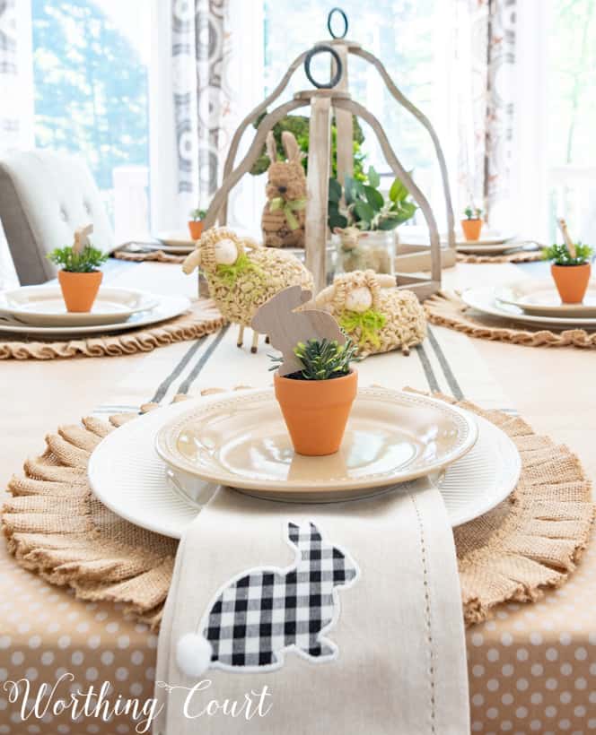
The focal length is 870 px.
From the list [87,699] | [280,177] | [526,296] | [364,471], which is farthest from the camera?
[280,177]

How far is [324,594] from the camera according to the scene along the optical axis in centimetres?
45

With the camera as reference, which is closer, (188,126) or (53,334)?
(53,334)

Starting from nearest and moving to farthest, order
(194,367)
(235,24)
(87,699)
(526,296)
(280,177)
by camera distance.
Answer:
(87,699)
(194,367)
(526,296)
(280,177)
(235,24)

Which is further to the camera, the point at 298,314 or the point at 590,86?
the point at 590,86

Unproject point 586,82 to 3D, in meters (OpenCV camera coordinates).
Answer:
(1.38, -1.36, 4.14)

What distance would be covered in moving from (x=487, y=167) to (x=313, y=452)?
3.65 m

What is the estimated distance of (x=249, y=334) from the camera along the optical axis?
51.3 inches

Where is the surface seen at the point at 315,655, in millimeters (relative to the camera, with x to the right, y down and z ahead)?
(9, 144, 431)

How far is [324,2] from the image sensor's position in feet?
13.6

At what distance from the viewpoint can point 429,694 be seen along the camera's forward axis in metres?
0.43

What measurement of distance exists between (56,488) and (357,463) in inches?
8.7

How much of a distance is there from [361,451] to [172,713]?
0.83ft

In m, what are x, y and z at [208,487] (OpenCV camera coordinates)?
(-0.06, 0.08, 0.60)

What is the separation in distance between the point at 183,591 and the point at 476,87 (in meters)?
3.87

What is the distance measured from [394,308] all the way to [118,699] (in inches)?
30.9

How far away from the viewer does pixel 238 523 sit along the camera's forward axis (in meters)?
0.50

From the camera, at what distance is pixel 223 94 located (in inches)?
155

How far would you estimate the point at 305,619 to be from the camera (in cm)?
44

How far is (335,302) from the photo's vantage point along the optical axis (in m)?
1.04

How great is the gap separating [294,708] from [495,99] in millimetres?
3879

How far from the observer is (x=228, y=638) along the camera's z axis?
0.44 metres

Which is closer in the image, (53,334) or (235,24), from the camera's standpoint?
(53,334)
